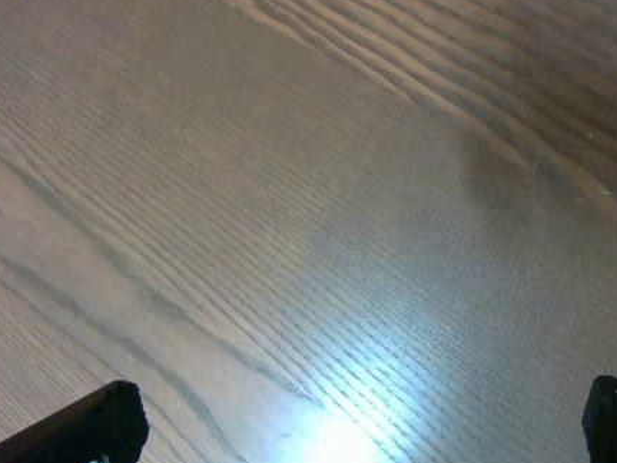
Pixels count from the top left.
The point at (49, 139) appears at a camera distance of 371mm.
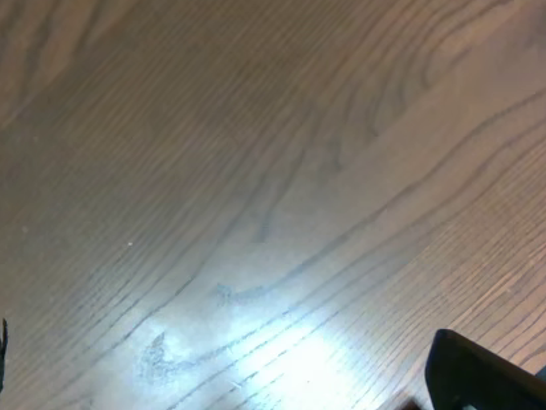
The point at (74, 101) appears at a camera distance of 265mm.
